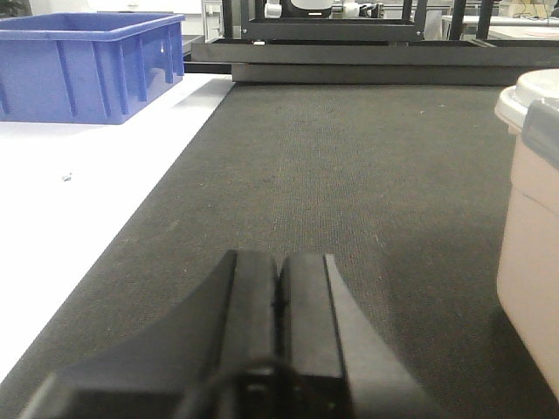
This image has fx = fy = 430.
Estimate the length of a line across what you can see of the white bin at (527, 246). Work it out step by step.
Actual size ≈ 18.0 cm
Endpoints: (527, 73), (527, 347)
Size in the image = 347 − 73 = 274 px
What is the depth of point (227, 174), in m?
0.535
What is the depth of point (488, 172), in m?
0.527
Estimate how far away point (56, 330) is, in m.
0.293
